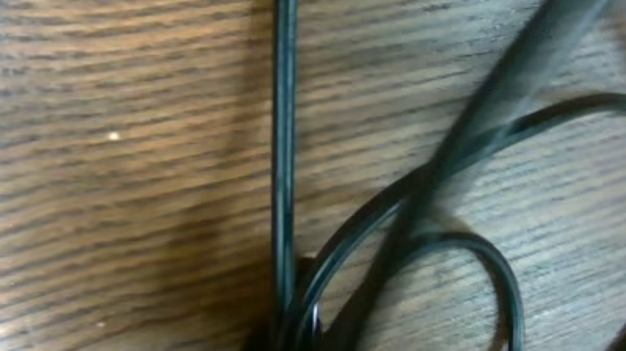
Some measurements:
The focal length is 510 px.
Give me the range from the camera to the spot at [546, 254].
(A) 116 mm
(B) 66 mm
A
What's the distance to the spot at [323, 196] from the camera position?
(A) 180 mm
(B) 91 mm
B
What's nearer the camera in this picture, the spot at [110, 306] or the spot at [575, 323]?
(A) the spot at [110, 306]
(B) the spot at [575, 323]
A
